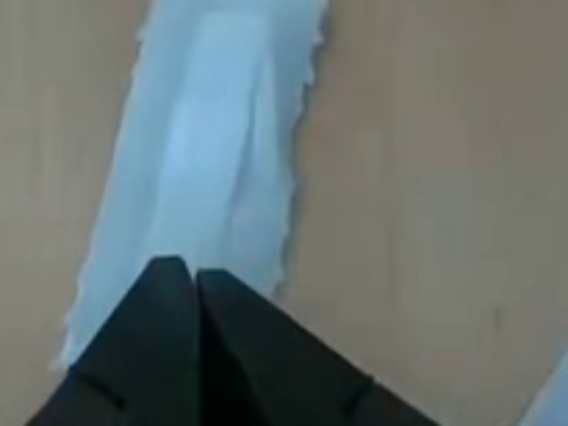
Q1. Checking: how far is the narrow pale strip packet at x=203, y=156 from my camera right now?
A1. 4.7 inches

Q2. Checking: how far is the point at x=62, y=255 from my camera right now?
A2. 4.4 inches

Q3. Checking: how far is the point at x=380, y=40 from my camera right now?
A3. 5.2 inches

